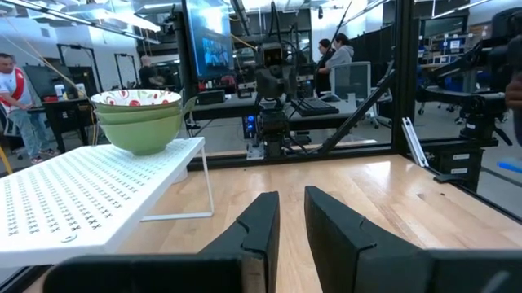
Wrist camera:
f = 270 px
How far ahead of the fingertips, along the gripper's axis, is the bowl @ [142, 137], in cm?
25.0
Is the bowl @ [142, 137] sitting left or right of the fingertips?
left
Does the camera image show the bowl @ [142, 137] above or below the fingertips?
above
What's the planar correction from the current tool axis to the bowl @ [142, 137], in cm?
left: 17.8, then down: 5.4
